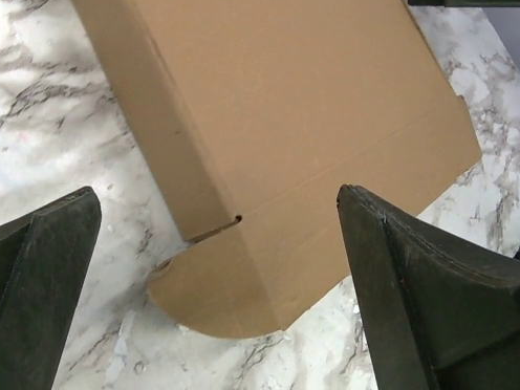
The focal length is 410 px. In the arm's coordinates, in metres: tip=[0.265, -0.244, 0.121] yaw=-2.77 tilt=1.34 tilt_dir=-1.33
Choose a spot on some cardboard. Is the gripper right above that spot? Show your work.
Cardboard: at (273, 70)
Where the gripper would land: (132, 245)
Offset right in the picture ≈ 0.057 m
Offset up in the picture ≈ 0.098 m
Picture right, in the arm's axes = (cos(yaw), sin(yaw)) = (cos(-2.77), sin(-2.77)) = (-0.932, -0.363)
Picture up, in the arm's axes = (-sin(yaw), cos(yaw)) = (0.363, -0.932)
Move = offset right * picture right + offset up * picture up = 0.057 * (-0.932, -0.363) + 0.098 * (0.363, -0.932) = (-0.018, -0.112) m
New position = tip + move = (0.265, -0.244) + (-0.018, -0.112) = (0.247, -0.356) m
Length of the move = sqrt((-0.018)^2 + (-0.112)^2) = 0.113 m
Lined up (within 0.02 m)? 0.113 >= 0.02, so no
